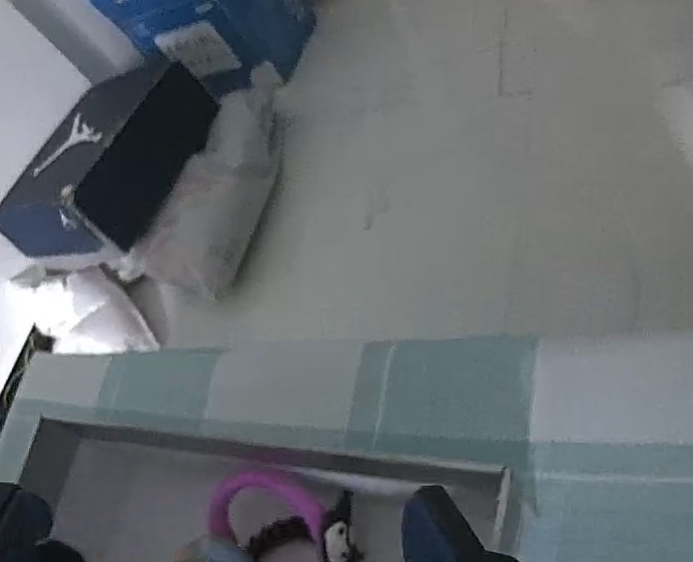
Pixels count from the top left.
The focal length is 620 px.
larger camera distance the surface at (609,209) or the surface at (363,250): the surface at (363,250)
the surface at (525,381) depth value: 212mm
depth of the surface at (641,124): 785mm
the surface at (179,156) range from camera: 924mm
